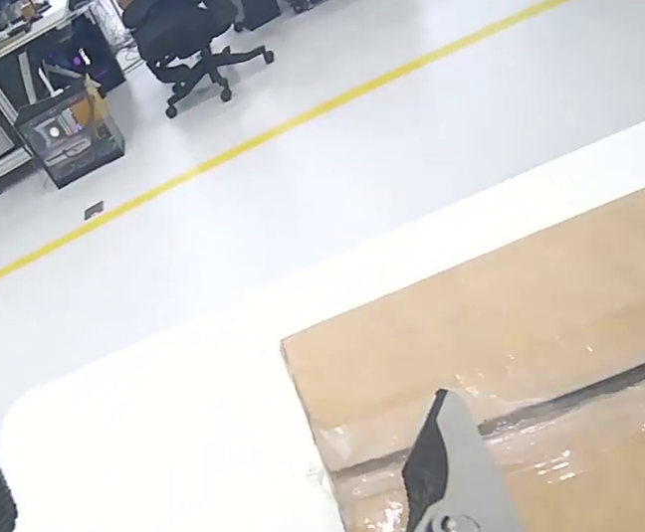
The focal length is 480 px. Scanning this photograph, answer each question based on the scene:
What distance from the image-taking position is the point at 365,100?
2356 mm

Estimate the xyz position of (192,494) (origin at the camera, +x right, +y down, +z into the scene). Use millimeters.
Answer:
(-123, 226, 434)

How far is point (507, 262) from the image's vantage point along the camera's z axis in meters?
0.353

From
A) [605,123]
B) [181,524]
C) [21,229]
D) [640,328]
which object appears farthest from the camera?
[21,229]

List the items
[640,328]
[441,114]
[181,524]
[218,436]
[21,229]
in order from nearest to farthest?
[640,328]
[181,524]
[218,436]
[441,114]
[21,229]

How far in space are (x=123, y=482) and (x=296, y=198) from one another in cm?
157.6

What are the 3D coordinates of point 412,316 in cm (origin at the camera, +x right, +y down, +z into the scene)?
(5.8, 3.4, 33.6)

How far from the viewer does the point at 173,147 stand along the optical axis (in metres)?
2.609

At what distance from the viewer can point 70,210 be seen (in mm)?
2436

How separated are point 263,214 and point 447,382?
1.687 meters

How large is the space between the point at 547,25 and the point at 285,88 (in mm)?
1154

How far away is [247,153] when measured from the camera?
7.636ft

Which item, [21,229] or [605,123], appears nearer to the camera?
[605,123]

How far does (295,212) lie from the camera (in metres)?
1.885

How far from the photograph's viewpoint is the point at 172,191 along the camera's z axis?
7.416 feet

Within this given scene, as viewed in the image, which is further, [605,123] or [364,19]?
[364,19]

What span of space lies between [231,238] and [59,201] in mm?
1348

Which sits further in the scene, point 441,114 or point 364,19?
point 364,19

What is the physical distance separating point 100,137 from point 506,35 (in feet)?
6.601

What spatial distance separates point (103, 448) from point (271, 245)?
4.308ft

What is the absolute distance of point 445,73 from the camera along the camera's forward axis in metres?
2.341

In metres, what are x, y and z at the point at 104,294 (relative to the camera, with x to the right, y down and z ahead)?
(-0.862, 0.093, 1.807)

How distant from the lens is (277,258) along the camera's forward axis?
1.712 metres
